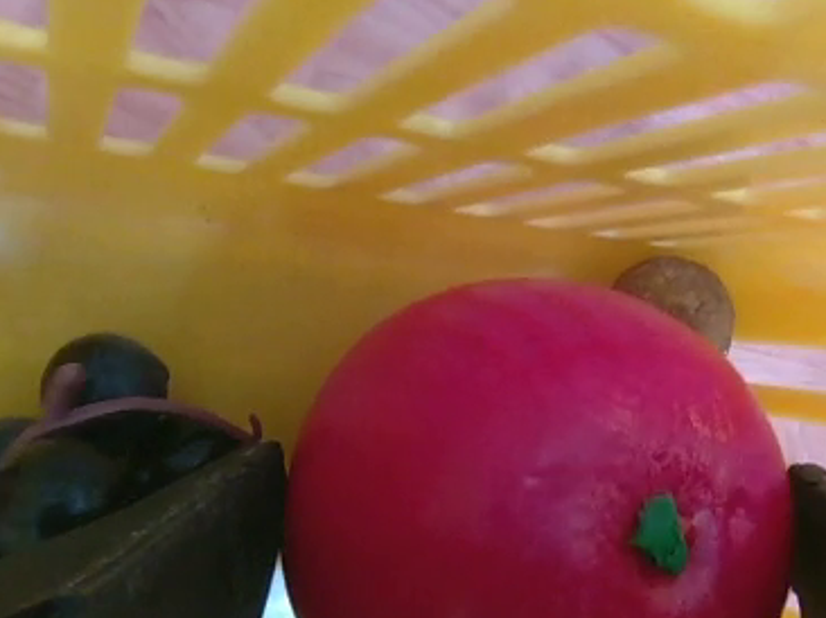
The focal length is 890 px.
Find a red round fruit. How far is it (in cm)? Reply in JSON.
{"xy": [486, 449], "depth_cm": 11.4}
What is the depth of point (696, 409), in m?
0.122
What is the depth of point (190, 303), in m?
0.148
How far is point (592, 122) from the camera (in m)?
0.107
